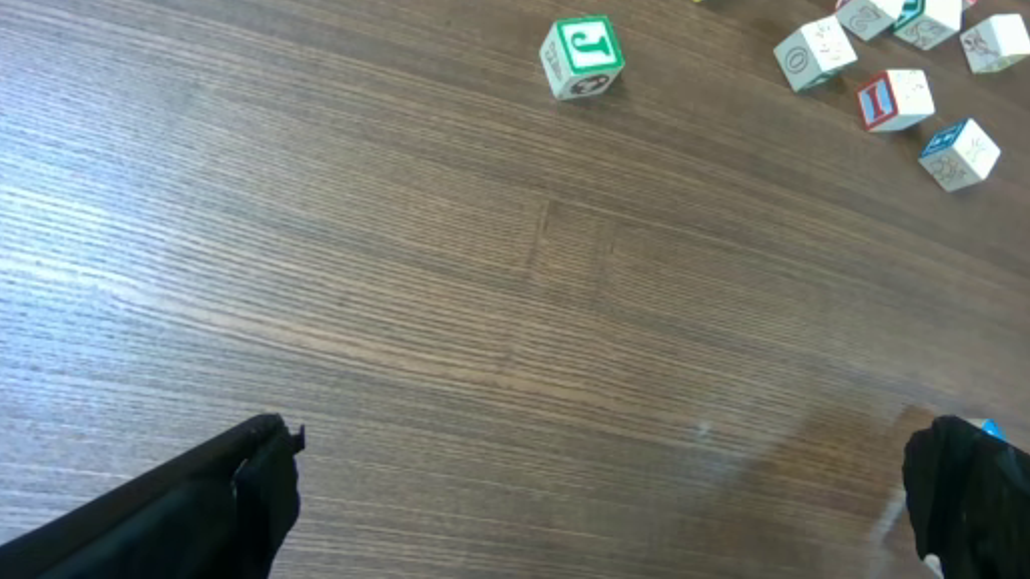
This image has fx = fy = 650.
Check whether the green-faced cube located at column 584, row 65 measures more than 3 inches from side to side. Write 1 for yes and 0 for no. 0
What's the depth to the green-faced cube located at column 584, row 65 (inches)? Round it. approx. 12 inches
